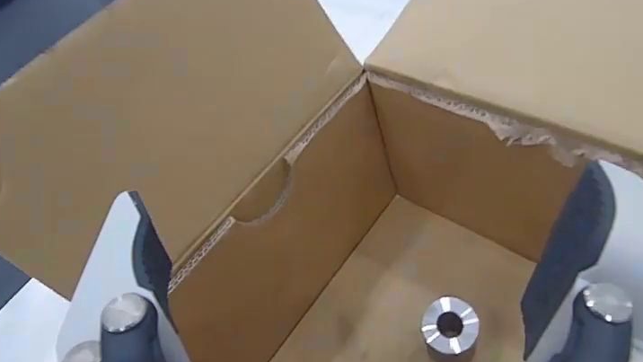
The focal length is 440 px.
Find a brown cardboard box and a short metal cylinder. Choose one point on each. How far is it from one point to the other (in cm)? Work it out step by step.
Brown cardboard box: pixel (314, 196), depth ≈ 32.3 cm
Short metal cylinder: pixel (450, 324), depth ≈ 31.0 cm
Gap in the image plane ≈ 13.3 cm
Depth gap = 32.3 − 31.0 = 1.3 cm
Straight-line distance = √(gap in the image plane² + depth gap²) = √(13.3² + 1.3²) = 13.4 cm
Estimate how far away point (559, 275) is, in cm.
8.8
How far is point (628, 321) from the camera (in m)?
0.07
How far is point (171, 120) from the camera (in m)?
0.24
